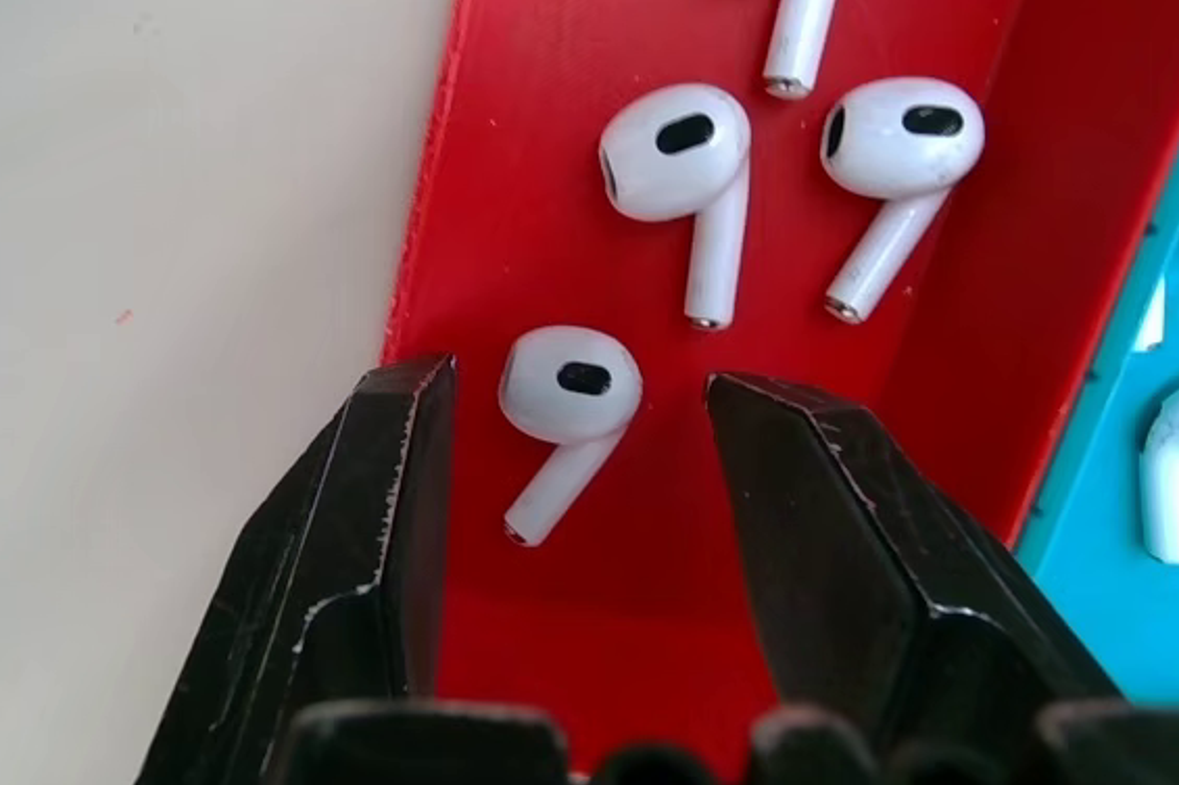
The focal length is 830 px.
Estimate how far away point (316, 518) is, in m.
0.07
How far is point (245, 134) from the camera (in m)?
0.10
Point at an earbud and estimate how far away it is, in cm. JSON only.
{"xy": [675, 149], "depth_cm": 9.3}
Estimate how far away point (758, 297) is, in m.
0.11
